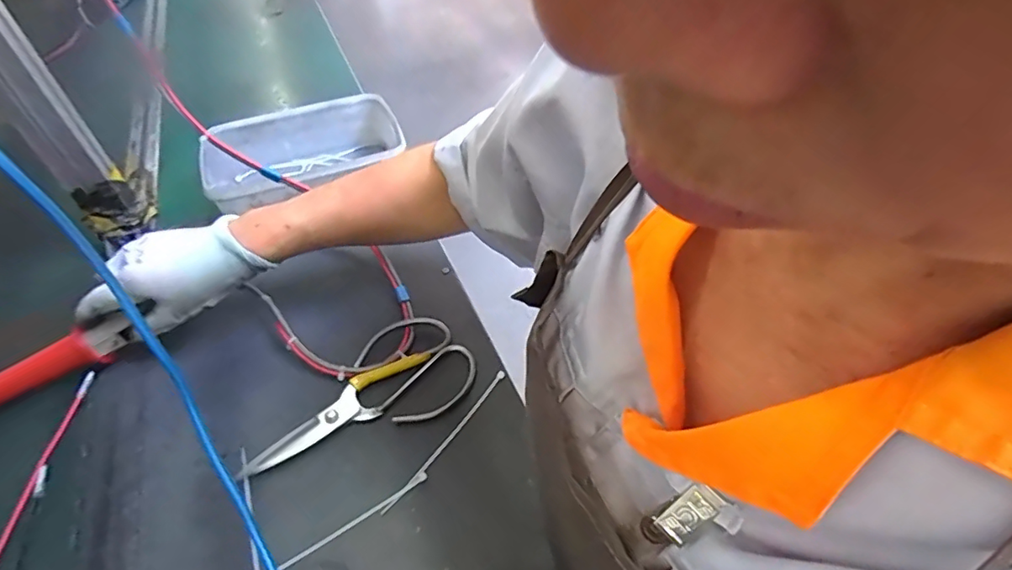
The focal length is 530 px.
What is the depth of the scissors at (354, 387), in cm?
45.6
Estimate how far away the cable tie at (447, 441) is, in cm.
42.7
